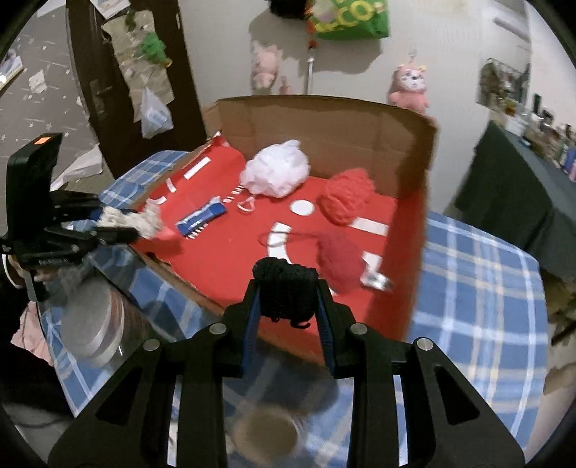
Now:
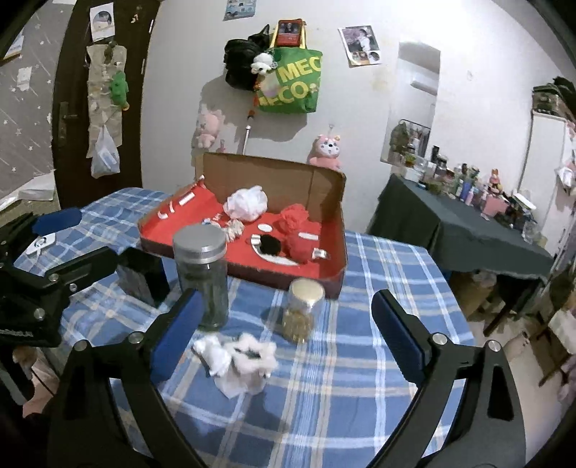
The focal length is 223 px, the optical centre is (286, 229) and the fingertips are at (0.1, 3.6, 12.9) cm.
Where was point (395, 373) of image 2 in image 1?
out of view
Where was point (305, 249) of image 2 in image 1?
[349, 273]
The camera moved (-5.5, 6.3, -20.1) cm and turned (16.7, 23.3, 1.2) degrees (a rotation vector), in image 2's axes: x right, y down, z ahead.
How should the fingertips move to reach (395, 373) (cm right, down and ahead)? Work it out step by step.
Same point in image 1: out of view, so can't triangulate
Estimated depth ~ 20.8 cm
Right of the camera ~ 13.6 cm
Down from the camera ~ 17.9 cm
From the fingertips = (right, down, depth) - fingertips = (13.6, 17.9, 20.8) - (0.1, 3.6, 12.9) = (13.5, 14.3, 7.9) cm
Between the fingers? no
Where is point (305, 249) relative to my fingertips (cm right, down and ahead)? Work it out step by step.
Same point in image 1: (349, 273)
Lens distortion: small
With the camera's turn undone = (349, 273) rotated by (-16.7, -23.3, -1.2) degrees = (259, 344)
Shift in y = 344 - 249 = 95 px
Pixels from centre = 344 - 229 = 115 px
Depth = (focal length * move down - pixels from centre * move ahead) / shift = (223 * 6.3 - 115 * (-20.1)) / 95 = (1404.9 - (-2311.5)) / 95 = 3716.4 / 95 = 39.1 cm
Right of the camera = (x - centre x) * depth / focal length = (305 - 286) * 39.1 / 223 = 3.3 cm
Down from the camera = (y - centre y) * depth / focal length = (249 - 229) * 39.1 / 223 = 3.5 cm
From the fingertips = (right, down, depth) - fingertips = (3.3, 3.5, 39.1) - (0.1, 3.6, 12.9) = (3.2, -0.1, 26.2) cm
Between the fingers? no
